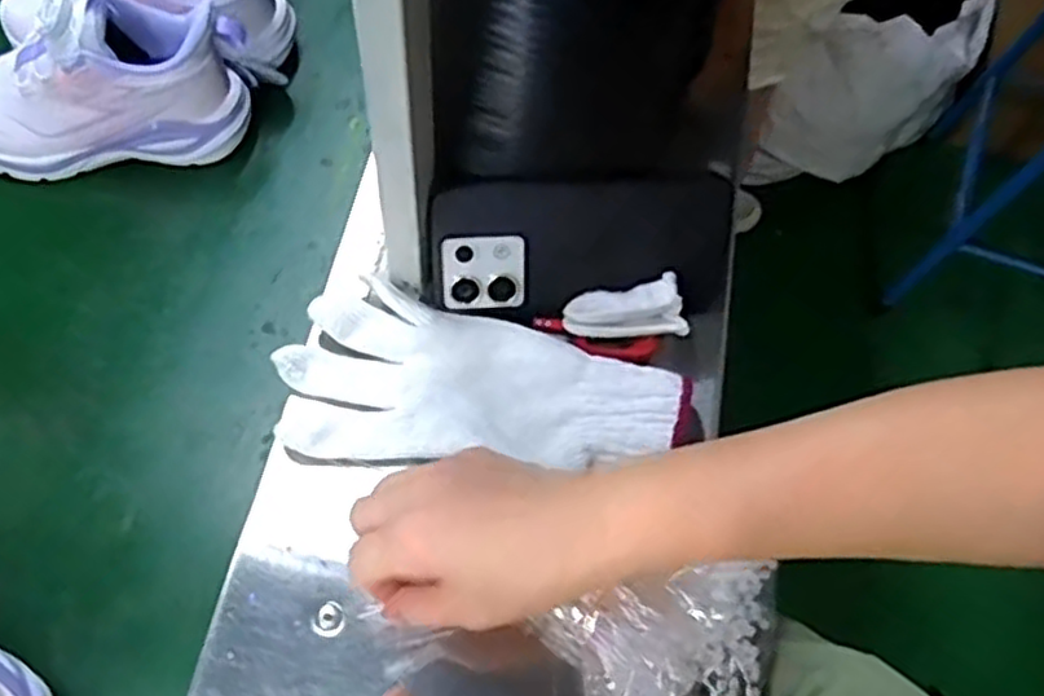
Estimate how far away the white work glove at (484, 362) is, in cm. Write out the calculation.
Endpoints: (276, 372), (684, 378)
Actual size ≈ 22.6 cm
Size in pixels = √((684 - 276)² + (378 - 372)²) = 408 px
Focal length ≈ 840 px
Distance = focal length · actual size / size in pixels = 840 · 22.6 / 408 = 46.5 cm
